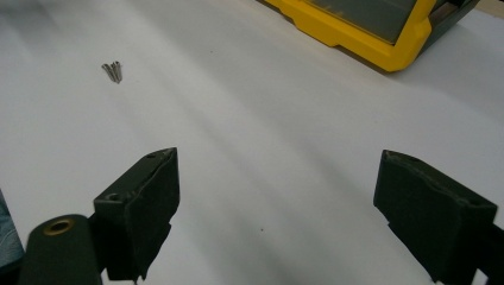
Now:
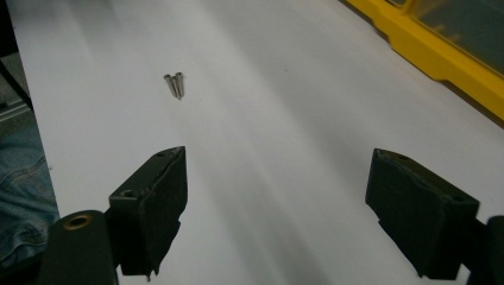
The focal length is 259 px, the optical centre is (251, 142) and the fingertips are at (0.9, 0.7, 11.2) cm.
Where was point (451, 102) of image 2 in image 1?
[344, 61]
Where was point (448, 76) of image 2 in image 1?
[340, 42]
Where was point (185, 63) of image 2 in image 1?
[121, 54]
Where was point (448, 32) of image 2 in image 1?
[335, 10]
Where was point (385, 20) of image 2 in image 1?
[288, 6]
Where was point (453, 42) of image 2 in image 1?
[339, 16]
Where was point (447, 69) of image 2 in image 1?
[337, 36]
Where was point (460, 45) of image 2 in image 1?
[344, 18]
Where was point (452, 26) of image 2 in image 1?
[337, 5]
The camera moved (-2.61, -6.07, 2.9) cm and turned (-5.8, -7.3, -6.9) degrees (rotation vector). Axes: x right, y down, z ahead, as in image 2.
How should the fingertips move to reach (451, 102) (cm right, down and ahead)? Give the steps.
In image 1: (344, 61)
Lens distortion: small
With the camera's turn undone = (344, 61) rotated by (5.8, 7.3, 6.9) degrees = (399, 40)
Shift in y = 40 - 102 = -62 px
Pixels from centre = 40 - 142 = -102 px
Depth = (focal length * move down - pixels from centre * move ahead) / shift = (259 * (-6.07) - (-102) * 2.9) / (-62) = (-1572.13 - (-295.8)) / (-62) = -1276.33 / (-62) = 20.6 cm
Right of the camera = (x - centre x) * depth / focal length = (451 - 251) * 20.6 / 259 = 15.9 cm
Down from the camera = (y - centre y) * depth / focal length = (102 - 142) * 20.6 / 259 = -3.2 cm
Offset = (right, down, depth) - fingertips = (15.9, -3.2, 20.6) - (0.9, 0.7, 11.2) = (15.0, -3.9, 9.4) cm
Between the fingers? no
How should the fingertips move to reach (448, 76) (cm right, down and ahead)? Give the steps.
In image 1: (340, 42)
Lens distortion: small
With the camera's turn undone = (340, 42) rotated by (5.8, 7.3, 6.9) degrees = (399, 18)
Shift in y = 18 - 76 = -58 px
Pixels from centre = 18 - 142 = -124 px
Depth = (focal length * move down - pixels from centre * move ahead) / shift = (259 * (-6.07) - (-124) * 2.9) / (-58) = (-1572.13 - (-359.6)) / (-58) = -1212.53 / (-58) = 20.9 cm
Right of the camera ~ 16.1 cm
Down from the camera ~ -5.4 cm
Offset = (right, down, depth) - fingertips = (16.1, -5.4, 20.9) - (0.9, 0.7, 11.2) = (15.2, -6.1, 9.7) cm
Between the fingers? no
